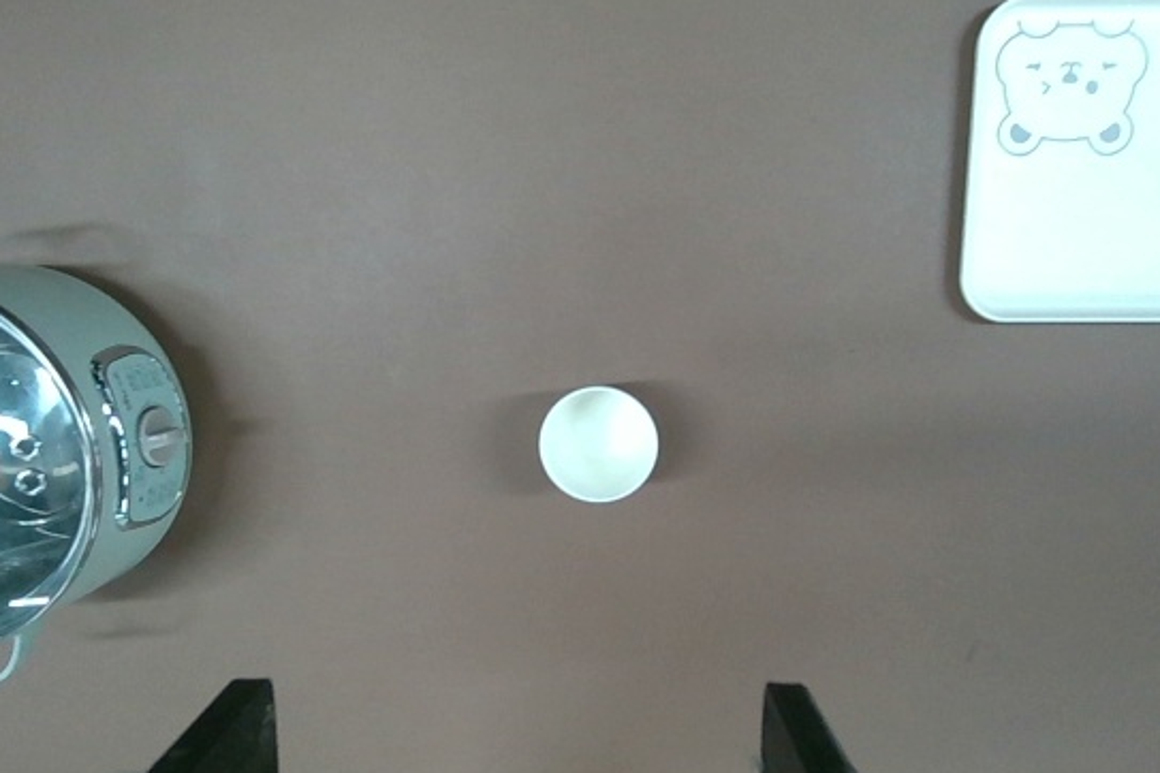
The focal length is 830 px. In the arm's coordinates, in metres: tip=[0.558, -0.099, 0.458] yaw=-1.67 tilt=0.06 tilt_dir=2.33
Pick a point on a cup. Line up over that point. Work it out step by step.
Cup: at (599, 438)
Where the gripper would land: (577, 432)
Offset right in the image: about 0.014 m
Offset up in the image: about -0.004 m
Image right, in the arm's axes = (cos(yaw), sin(yaw)) = (cos(-1.67), sin(-1.67)) = (-0.099, -0.995)
Image up, in the arm's axes = (-sin(yaw), cos(yaw)) = (0.995, -0.099)
Move = offset right * image right + offset up * image up = 0.014 * (-0.099, -0.995) + (-0.004) * (0.995, -0.099) = (-0.005, -0.014) m
Goal = tip + move = (0.558, -0.099) + (-0.005, -0.014) = (0.553, -0.113) m
Distance to move = sqrt((-0.005)^2 + (-0.014)^2) = 0.015 m
Lined up before the move (within 0.02 m)? 0.015 < 0.02, so yes
